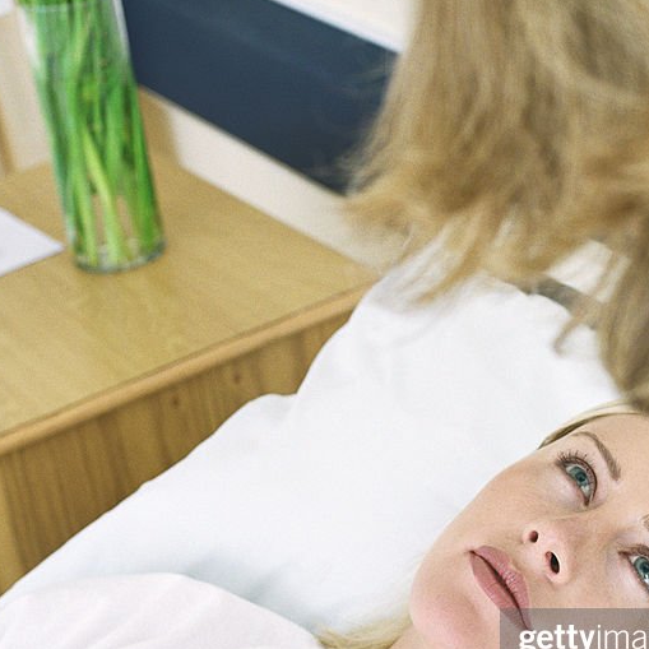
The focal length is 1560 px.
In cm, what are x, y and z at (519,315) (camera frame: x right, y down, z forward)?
(20, -1, 157)

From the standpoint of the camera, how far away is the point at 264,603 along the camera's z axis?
159 cm

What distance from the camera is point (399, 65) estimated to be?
2.52 ft

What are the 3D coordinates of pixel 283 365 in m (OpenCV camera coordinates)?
(-0.05, 0.05, 1.95)

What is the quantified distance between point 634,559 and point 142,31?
1.48 m

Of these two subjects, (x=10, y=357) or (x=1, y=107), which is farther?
(x=1, y=107)

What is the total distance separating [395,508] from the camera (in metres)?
1.49

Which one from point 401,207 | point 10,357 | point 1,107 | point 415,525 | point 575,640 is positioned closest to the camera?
point 401,207

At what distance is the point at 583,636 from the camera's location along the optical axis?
1.23 m

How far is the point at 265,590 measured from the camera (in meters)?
1.59

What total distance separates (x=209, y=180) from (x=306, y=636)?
3.76 feet

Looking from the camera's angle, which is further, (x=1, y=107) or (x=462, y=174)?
(x=1, y=107)

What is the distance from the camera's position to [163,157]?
234 cm

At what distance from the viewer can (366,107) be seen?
1.97 metres

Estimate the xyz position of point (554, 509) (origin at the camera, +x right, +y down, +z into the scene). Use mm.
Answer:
(193, 155, 1295)

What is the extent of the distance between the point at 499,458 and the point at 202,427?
21.3 inches

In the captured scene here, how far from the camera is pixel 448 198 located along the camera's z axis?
0.73 m

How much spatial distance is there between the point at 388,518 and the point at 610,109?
0.88 metres

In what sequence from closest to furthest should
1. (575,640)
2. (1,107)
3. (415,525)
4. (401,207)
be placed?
(401,207)
(575,640)
(415,525)
(1,107)

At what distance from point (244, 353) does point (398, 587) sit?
1.62ft

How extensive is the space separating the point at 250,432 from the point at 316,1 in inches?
27.3

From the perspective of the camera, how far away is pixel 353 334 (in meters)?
1.67

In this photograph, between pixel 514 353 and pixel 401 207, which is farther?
pixel 514 353
